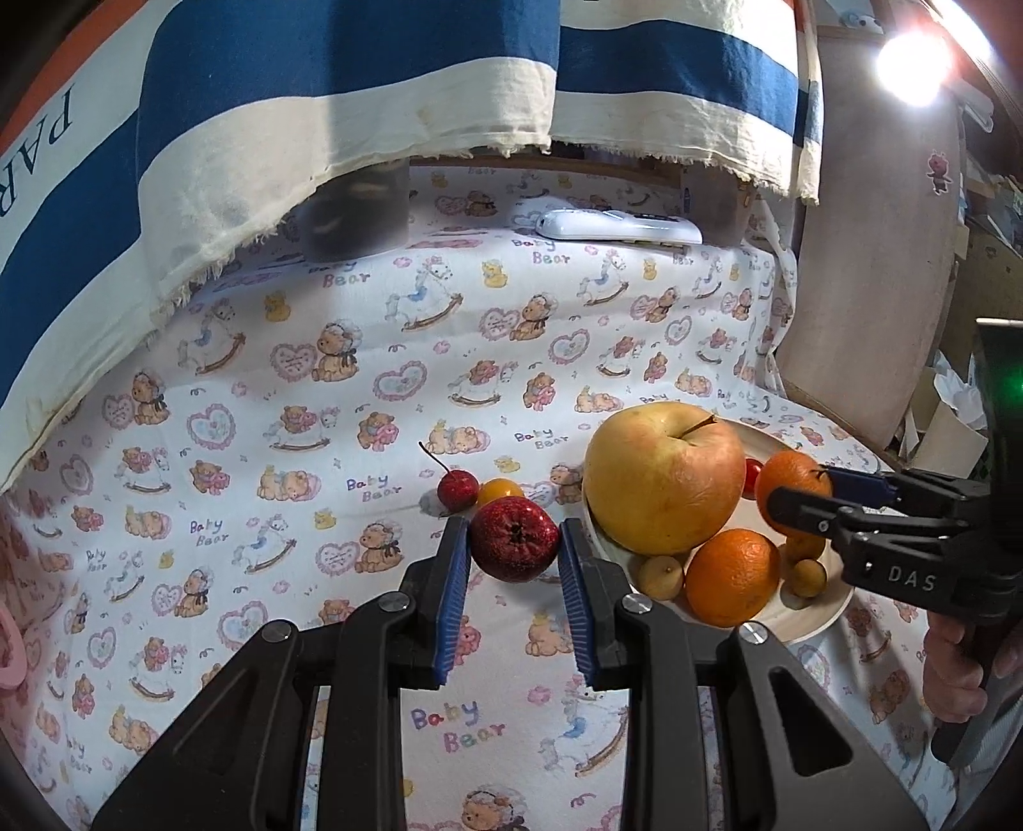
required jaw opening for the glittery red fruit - 2.7 cm
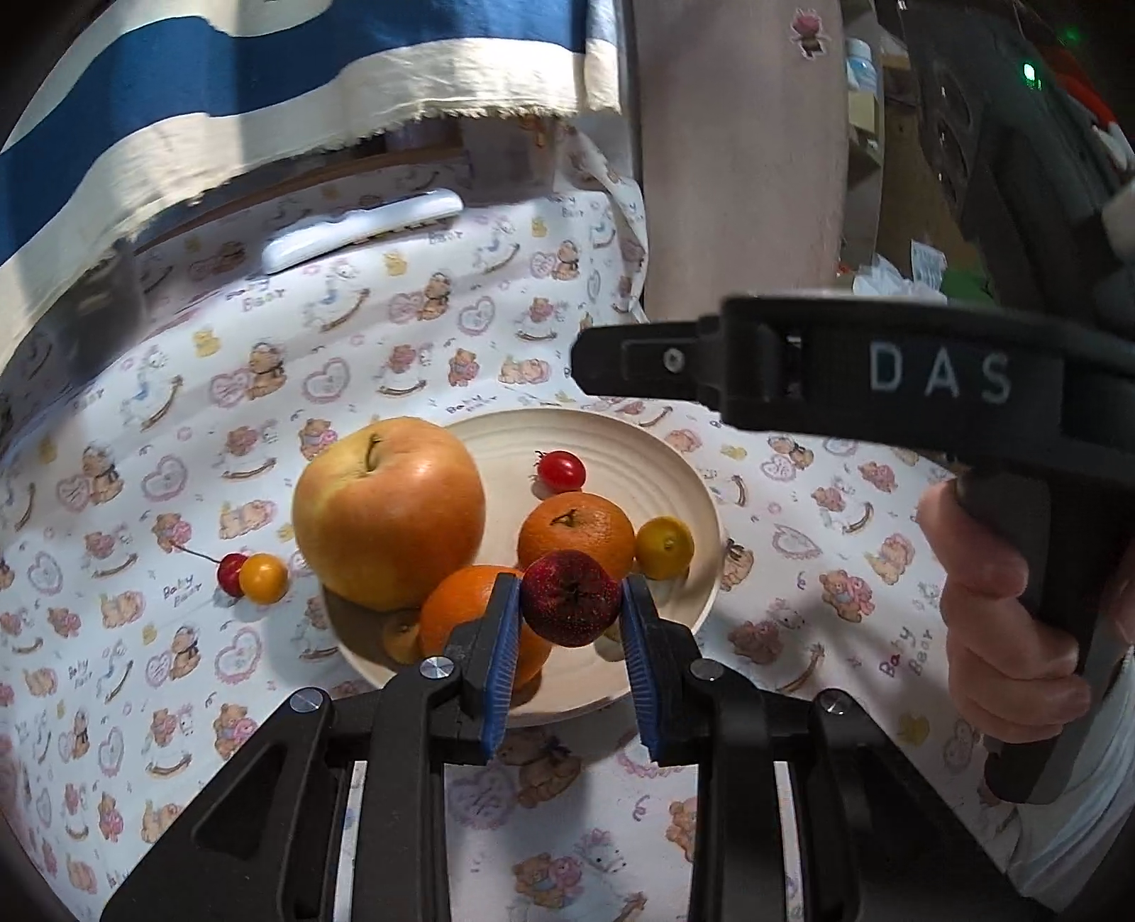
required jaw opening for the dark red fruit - 2.7 cm
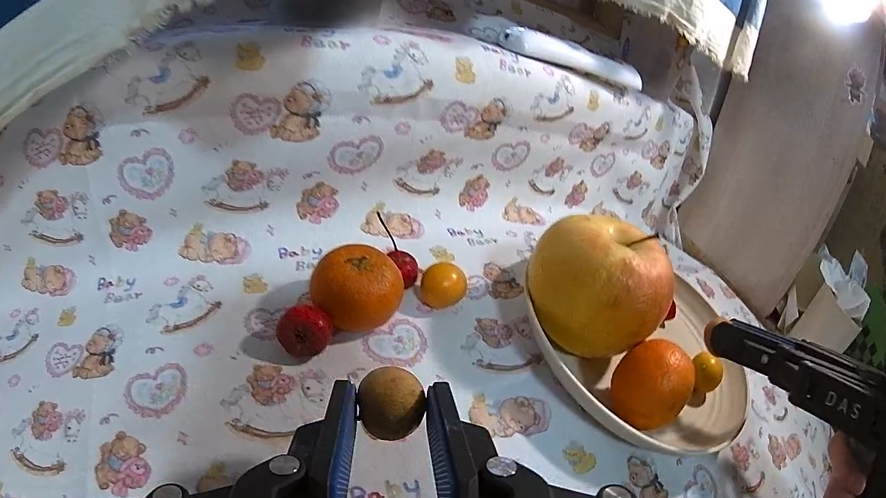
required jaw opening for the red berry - 2.7 cm
